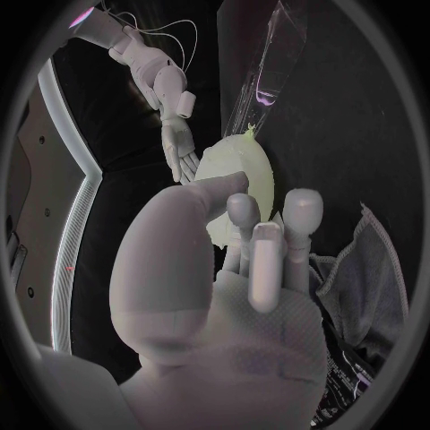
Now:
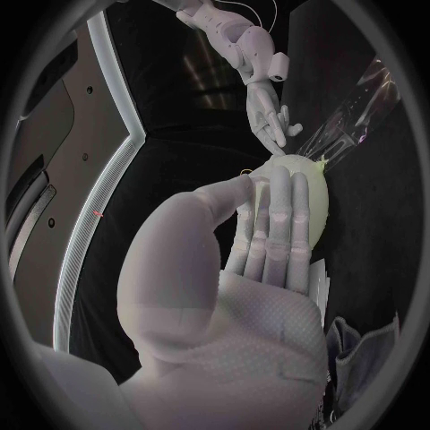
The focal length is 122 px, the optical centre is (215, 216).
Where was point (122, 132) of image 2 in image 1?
[78, 175]
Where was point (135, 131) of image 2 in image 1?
[91, 170]
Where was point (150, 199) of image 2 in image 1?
[119, 233]
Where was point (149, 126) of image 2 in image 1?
[103, 162]
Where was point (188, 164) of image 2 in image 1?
[148, 186]
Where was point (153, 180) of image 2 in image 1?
[117, 214]
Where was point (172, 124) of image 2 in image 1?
[125, 153]
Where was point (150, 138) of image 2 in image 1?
[106, 173]
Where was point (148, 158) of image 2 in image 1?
[108, 194]
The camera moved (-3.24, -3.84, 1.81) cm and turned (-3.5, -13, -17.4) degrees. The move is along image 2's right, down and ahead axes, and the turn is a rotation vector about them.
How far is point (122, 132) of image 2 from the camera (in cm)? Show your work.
Match in image 1: (78, 175)
Lens distortion: too large to triangulate
Depth by eye ≈ 113.0 cm
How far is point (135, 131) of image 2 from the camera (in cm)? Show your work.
Match in image 1: (91, 170)
Lens distortion: too large to triangulate
Depth by eye ≈ 129.5 cm
